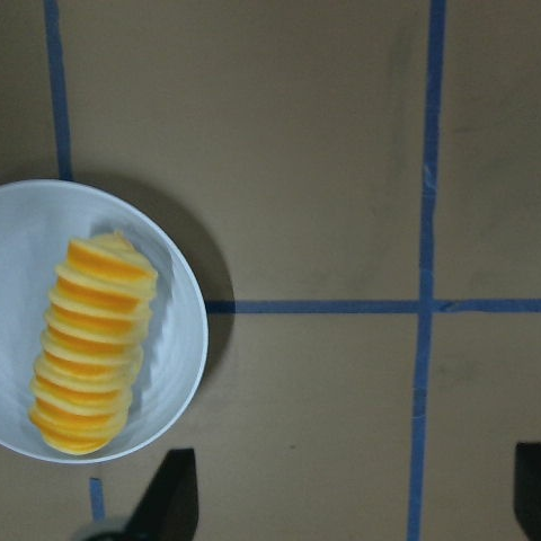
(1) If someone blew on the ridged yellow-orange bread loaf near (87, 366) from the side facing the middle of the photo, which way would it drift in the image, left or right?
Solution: left
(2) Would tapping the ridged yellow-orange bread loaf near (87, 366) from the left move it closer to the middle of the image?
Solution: yes
